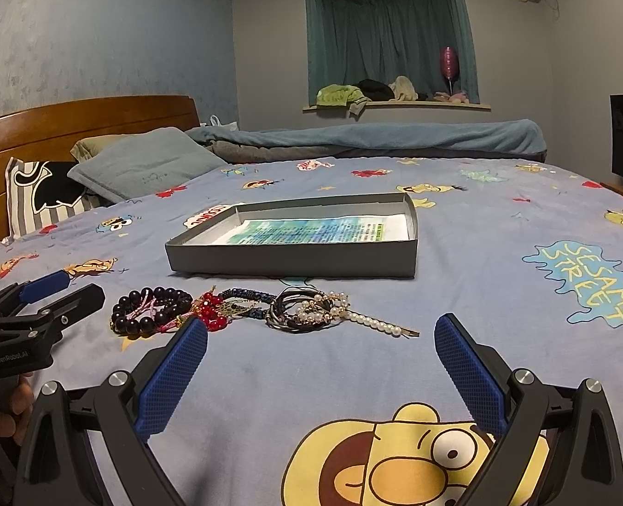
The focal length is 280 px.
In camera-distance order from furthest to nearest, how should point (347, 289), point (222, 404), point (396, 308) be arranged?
point (347, 289) > point (396, 308) > point (222, 404)

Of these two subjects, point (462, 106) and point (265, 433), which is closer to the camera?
point (265, 433)

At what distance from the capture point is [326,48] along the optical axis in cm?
217.2

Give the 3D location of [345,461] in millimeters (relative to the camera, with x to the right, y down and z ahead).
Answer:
(15, 100, 108)

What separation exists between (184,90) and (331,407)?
2.250 meters

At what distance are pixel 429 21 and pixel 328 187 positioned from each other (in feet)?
9.331

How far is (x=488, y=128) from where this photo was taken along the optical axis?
3.207 feet

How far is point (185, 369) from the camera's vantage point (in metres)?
0.089

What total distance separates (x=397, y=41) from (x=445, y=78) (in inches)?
25.04

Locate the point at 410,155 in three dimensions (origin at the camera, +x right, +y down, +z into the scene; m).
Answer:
(0.430, -0.420, 1.129)

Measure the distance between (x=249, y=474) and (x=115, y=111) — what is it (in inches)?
67.22

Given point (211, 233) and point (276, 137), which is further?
point (276, 137)

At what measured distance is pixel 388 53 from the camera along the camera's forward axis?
2.309 meters

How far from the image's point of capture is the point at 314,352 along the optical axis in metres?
0.174

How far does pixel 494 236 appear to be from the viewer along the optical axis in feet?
0.975

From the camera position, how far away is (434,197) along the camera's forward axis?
49.2cm

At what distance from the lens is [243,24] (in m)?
2.024

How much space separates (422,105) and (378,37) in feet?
3.496

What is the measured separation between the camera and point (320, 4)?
1941mm

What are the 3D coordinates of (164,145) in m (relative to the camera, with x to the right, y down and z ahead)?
(-0.690, -0.493, 1.123)

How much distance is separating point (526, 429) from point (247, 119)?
2.834 meters

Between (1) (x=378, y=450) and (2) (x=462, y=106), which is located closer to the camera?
(1) (x=378, y=450)

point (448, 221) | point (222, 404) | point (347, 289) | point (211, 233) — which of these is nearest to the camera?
point (222, 404)
